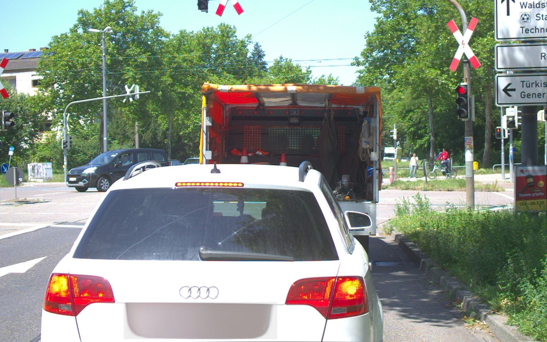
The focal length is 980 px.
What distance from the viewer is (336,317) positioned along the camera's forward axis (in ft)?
14.4

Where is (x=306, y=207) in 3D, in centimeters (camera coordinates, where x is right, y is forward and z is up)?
(17, 462, -19)

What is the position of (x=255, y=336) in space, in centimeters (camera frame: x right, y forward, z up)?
(-7, 437, -75)

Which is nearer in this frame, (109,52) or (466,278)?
(466,278)

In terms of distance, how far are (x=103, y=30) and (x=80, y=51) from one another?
234cm

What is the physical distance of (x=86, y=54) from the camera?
7353cm

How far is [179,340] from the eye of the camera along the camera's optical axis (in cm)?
433

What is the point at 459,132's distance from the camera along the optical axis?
75.0m

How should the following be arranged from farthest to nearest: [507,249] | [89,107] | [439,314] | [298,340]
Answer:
[89,107] > [507,249] > [439,314] > [298,340]

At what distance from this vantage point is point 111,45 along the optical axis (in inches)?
2844

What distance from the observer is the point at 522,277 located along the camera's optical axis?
943cm

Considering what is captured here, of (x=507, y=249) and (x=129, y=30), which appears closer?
(x=507, y=249)

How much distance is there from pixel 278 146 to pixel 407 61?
182 feet

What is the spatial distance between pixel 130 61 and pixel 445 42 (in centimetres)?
2655

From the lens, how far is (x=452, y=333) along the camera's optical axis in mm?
8399

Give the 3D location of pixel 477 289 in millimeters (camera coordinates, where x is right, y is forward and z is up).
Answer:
(2120, 10057, -1245)

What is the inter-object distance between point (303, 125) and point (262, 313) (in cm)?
1059

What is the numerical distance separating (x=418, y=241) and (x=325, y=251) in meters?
11.5

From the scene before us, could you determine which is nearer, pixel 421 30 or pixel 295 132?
pixel 295 132

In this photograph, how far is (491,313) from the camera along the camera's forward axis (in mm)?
8731

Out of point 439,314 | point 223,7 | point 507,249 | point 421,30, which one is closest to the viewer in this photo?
point 439,314

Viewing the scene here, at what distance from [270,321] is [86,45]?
7173 centimetres

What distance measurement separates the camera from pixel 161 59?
77.1 metres
